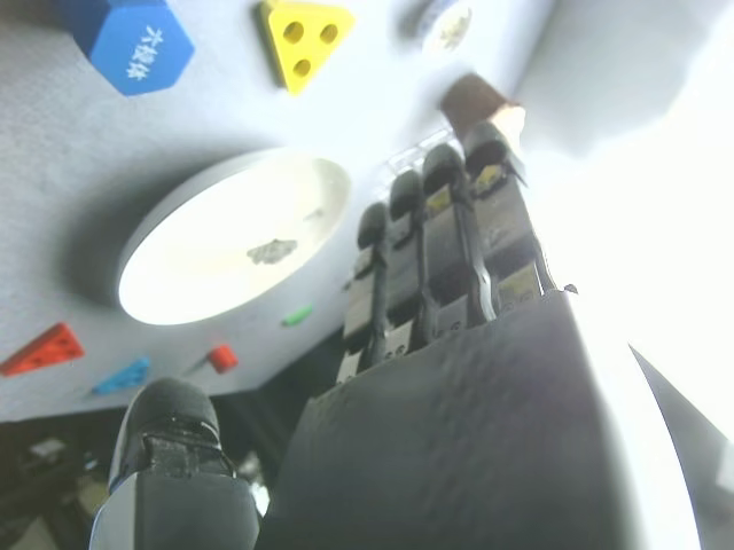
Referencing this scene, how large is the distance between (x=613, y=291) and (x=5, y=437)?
170.6cm

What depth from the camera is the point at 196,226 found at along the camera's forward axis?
0.27 m

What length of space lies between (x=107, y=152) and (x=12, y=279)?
9.4cm

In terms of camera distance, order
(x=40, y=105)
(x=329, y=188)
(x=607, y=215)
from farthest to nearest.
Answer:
(x=607, y=215)
(x=329, y=188)
(x=40, y=105)

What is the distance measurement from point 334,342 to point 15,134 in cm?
87.4

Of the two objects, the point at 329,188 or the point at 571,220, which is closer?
the point at 329,188

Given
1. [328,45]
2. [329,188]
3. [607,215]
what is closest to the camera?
[328,45]

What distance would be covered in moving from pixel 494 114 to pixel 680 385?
48.1 centimetres

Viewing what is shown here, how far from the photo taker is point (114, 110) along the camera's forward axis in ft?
0.54

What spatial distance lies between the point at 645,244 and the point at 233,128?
47.5 centimetres

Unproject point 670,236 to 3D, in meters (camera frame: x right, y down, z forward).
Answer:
(0.324, -0.065, 0.437)

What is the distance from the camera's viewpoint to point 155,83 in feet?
0.43

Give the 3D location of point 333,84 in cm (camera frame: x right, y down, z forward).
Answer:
(-3.9, -13.5, 24.5)

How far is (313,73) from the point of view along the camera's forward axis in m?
0.21

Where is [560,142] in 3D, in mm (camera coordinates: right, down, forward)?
(202, -181, 454)

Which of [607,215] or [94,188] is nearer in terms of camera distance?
[94,188]

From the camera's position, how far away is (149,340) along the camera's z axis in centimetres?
36.8

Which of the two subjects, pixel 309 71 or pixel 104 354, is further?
pixel 104 354

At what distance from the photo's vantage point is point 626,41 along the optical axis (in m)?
0.32

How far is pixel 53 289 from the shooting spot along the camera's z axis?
0.744 feet

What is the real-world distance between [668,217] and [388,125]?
33.6 cm

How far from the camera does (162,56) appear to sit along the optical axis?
0.12m

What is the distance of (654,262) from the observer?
0.47 m
